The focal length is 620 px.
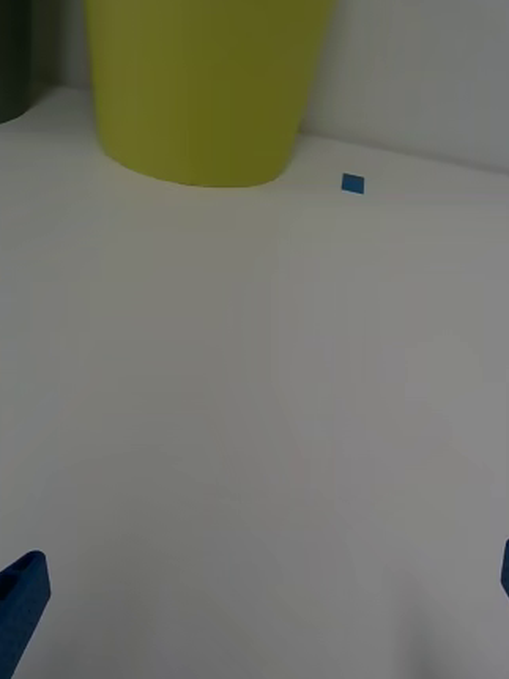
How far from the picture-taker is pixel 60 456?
0.790 ft

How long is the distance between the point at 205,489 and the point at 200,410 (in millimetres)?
45

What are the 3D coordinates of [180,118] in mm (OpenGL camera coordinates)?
(-51, 152, -441)

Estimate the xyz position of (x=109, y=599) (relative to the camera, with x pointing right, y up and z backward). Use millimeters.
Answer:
(-47, -84, -195)

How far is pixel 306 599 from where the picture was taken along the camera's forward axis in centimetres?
20.5

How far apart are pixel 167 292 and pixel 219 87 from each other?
166 mm

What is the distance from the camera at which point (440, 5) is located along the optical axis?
1.777ft

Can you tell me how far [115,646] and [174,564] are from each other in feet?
0.11

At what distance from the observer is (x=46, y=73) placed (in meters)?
0.60

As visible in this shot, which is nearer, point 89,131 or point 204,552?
point 204,552

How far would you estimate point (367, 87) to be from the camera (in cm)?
58.5

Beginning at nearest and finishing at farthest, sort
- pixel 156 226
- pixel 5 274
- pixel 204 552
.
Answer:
pixel 204 552 → pixel 5 274 → pixel 156 226

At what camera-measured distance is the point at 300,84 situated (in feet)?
1.52

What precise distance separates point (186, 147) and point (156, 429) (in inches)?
10.23

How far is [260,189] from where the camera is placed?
485 mm

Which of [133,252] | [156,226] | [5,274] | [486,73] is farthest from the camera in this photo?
[486,73]

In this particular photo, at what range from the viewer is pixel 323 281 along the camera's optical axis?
385mm

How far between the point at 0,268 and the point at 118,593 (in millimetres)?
209

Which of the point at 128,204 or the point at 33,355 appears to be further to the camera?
the point at 128,204

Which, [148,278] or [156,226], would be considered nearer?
[148,278]

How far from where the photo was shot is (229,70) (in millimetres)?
422

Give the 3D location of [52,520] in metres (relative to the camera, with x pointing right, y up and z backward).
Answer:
(-0.071, -0.064, -0.216)

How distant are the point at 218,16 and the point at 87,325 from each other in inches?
8.68
